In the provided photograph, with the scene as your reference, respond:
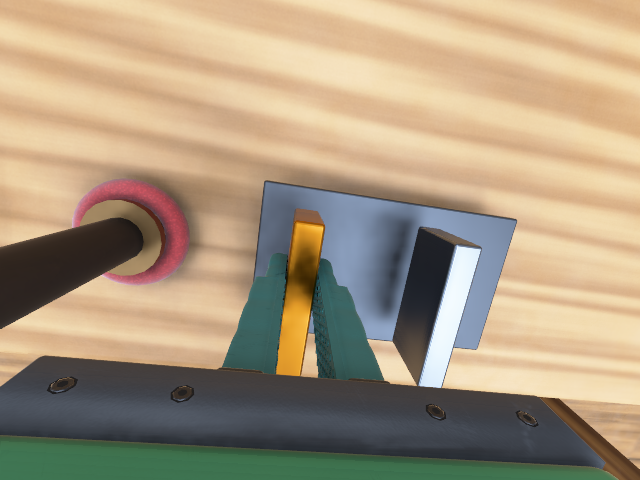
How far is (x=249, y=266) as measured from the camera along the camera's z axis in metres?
0.286

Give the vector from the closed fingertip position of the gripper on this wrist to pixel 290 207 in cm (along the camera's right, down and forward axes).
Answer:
(-0.9, -4.9, 2.9)

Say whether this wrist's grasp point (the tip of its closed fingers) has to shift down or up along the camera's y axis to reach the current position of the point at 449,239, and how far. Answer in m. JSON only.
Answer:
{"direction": "up", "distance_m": 0.023}

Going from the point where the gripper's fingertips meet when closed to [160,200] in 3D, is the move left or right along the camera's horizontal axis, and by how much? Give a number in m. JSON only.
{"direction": "left", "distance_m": 0.119}

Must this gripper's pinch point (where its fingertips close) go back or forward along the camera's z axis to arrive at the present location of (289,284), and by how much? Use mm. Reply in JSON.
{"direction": "back", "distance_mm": 38}

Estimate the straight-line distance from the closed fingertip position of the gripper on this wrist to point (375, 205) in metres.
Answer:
0.086

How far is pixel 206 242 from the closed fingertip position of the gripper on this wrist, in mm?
119

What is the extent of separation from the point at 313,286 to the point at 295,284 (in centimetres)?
1.1

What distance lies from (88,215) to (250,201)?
12.7 centimetres

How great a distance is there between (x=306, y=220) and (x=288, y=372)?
0.096 meters

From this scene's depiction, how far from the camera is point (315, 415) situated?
63 millimetres

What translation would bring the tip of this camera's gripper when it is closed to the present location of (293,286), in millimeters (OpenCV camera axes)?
(-1, 4, -37)

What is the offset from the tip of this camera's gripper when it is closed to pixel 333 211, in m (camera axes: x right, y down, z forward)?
(0.026, -0.046, 0.032)

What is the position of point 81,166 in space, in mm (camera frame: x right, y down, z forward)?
(-208, -64, 254)

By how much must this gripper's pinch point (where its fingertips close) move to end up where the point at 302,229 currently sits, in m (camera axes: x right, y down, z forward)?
(0.005, -0.028, -0.045)

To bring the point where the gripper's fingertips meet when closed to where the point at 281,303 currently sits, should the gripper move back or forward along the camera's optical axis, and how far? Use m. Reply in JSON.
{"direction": "back", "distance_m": 0.074}

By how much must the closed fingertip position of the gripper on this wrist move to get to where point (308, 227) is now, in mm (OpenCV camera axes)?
(8, -29, -45)

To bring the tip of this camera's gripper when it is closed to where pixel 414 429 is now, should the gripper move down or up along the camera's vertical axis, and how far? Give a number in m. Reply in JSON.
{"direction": "down", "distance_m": 0.019}

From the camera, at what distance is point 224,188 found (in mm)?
267

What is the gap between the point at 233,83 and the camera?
0.247m
